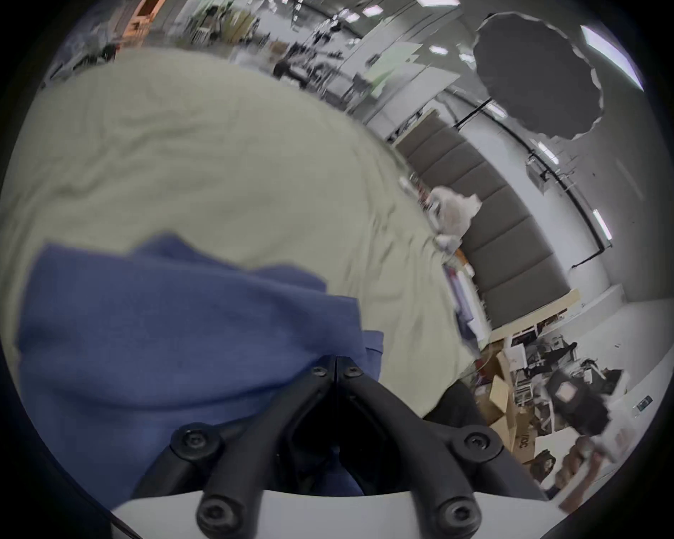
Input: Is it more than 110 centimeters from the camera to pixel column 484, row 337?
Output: no
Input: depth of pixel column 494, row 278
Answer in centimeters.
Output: roughly 60.9 centimeters
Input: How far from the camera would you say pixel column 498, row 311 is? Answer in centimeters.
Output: roughly 58.0 centimeters
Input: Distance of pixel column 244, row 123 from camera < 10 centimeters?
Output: no
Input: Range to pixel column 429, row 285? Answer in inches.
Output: roughly 13.9 inches
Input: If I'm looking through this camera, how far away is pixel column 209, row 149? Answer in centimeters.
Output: roughly 17.0 centimeters
